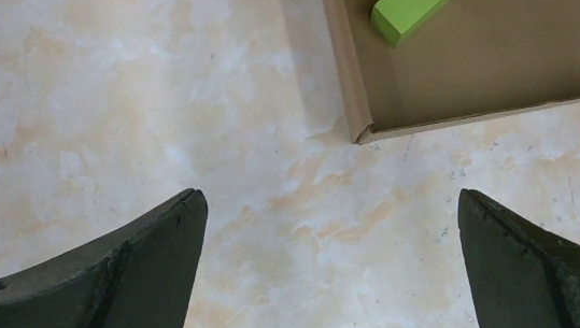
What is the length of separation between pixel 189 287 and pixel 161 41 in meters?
0.20

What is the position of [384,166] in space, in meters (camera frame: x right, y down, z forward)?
(0.059, 0.001, 0.285)

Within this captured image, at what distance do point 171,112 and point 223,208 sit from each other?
6.7cm

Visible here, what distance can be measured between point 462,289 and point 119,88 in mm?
244

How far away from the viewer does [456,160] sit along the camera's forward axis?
0.928 feet

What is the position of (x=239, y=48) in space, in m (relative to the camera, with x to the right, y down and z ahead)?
(-0.031, -0.073, 0.295)

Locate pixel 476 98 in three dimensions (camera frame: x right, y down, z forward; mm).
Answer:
(119, -42, 285)

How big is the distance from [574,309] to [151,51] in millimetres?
276

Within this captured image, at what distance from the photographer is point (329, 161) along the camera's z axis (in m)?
0.29

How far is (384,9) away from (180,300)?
0.20 metres

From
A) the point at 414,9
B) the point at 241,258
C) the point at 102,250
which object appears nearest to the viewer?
the point at 102,250

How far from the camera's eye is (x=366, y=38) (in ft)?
0.96

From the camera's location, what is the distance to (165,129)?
0.29m

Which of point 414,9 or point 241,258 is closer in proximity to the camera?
point 414,9

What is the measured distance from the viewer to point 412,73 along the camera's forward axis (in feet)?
0.94

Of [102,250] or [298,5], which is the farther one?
[298,5]

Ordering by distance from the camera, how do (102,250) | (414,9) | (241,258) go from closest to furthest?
(102,250) < (414,9) < (241,258)

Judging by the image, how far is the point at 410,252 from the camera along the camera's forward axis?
280 millimetres

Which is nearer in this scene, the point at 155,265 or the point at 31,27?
the point at 155,265

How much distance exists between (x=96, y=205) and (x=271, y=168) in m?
0.11

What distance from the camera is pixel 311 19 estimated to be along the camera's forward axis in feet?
0.96

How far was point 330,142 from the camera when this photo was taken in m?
0.29

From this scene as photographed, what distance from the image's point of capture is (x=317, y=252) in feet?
0.93
